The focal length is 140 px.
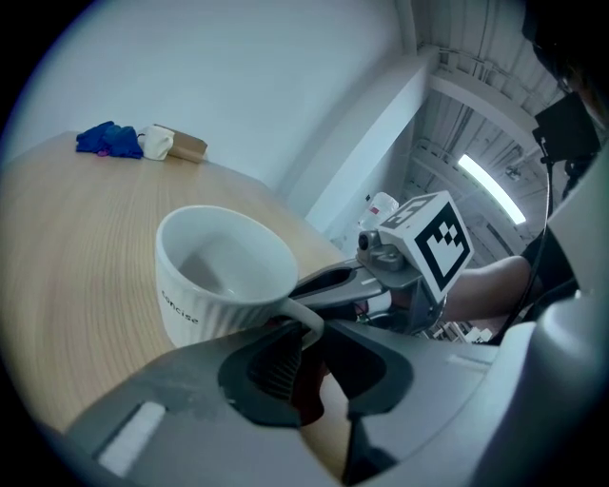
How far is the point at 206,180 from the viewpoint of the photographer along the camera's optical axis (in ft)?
1.25

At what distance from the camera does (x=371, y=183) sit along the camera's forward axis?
2153 millimetres

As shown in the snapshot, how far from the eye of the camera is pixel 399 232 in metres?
0.09

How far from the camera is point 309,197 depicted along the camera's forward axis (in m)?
1.02

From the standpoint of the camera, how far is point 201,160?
0.46 m

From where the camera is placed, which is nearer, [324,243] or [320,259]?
[320,259]

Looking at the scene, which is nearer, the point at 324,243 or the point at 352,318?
the point at 352,318

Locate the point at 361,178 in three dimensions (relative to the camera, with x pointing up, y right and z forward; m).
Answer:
(0.597, 0.489, 1.185)

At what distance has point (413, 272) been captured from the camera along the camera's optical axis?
0.09 meters

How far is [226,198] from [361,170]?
3.681 ft

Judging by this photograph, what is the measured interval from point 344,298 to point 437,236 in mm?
80

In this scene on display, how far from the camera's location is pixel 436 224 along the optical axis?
0.08 m

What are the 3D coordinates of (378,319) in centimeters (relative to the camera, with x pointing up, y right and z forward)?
(-6.3, 6.0, 10.6)

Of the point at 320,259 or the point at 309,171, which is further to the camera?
the point at 309,171

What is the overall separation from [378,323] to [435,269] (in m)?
0.07

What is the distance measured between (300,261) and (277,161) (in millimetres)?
796

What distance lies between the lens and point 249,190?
55.6 cm

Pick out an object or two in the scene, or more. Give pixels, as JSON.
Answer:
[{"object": "white mug", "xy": [223, 275]}]
